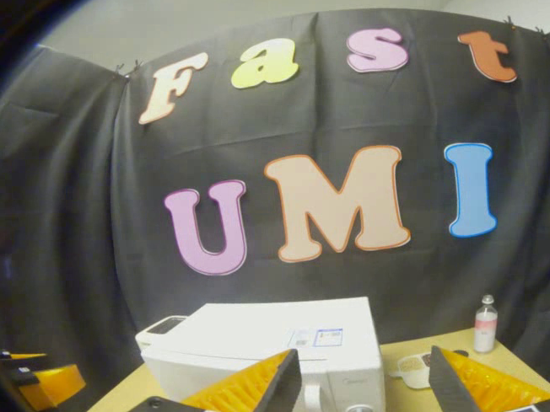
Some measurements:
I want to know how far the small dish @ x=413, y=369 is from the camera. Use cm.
48.1 centimetres

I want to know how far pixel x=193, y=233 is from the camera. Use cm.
81.4 centimetres

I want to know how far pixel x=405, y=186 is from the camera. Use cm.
63.6 centimetres

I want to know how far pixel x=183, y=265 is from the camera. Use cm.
82.8 centimetres

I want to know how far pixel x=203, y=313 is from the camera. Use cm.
58.1 centimetres

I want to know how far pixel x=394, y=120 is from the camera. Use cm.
64.6 centimetres

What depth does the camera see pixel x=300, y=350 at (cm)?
36.0 centimetres

